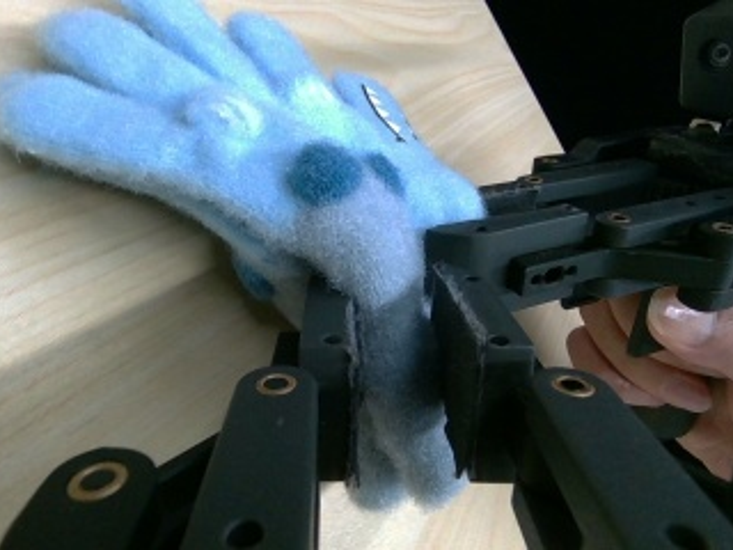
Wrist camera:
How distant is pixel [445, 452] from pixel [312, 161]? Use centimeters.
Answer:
~5.5 centimeters
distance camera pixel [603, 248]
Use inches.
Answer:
~4.9 inches
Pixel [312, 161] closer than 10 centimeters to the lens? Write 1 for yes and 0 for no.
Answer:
1
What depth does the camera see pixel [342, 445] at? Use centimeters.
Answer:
~7.1 centimeters
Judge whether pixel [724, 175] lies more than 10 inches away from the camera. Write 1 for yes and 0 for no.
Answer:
0
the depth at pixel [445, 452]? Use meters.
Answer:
~0.088 meters
